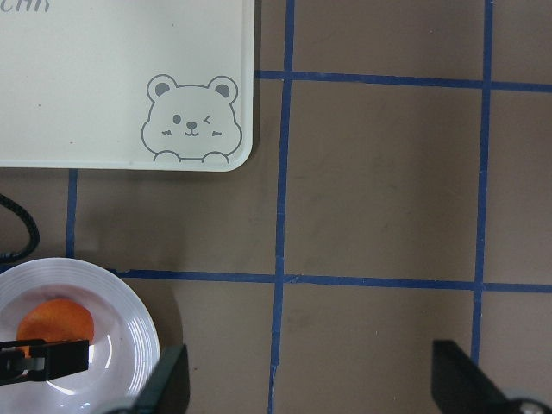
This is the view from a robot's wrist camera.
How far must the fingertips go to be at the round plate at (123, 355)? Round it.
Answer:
Roughly 37 cm.
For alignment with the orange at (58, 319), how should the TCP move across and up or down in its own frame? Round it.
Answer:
Move the gripper 24 cm left and 8 cm down.
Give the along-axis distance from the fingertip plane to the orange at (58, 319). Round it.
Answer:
24 cm from the fingertips.
